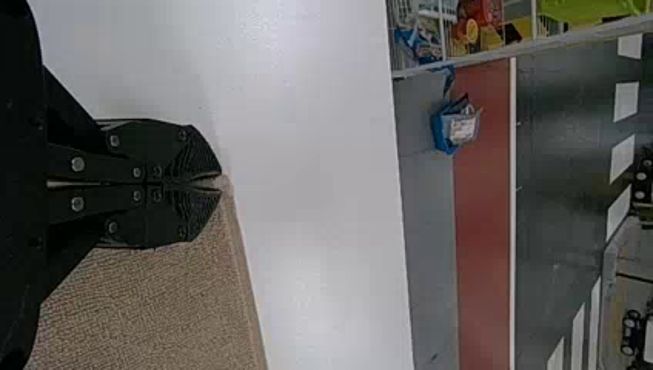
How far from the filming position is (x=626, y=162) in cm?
589.6

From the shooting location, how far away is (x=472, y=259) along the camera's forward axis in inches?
87.54

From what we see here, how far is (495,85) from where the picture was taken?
2.255m

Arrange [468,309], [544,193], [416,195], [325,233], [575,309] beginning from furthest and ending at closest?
[575,309] > [544,193] > [468,309] > [416,195] > [325,233]

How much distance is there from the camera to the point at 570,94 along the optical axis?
11.229 ft

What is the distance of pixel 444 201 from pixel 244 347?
184.4cm

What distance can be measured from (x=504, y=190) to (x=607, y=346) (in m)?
5.518

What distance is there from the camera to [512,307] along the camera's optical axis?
279.1 centimetres

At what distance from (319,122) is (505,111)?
2547 mm

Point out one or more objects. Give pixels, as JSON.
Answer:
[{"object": "towel", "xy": [162, 307]}]

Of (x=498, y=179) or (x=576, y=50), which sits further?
(x=576, y=50)

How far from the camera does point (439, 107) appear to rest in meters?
1.812

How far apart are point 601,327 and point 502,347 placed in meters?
4.091

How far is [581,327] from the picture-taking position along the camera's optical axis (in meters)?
4.577

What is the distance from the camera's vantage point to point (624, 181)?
598.8cm

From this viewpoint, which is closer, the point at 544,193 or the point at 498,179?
the point at 498,179

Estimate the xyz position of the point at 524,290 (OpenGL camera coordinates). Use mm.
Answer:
(1763, -955, -2949)

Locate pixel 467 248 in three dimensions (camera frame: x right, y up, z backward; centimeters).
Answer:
(91.7, -42.6, -216.6)
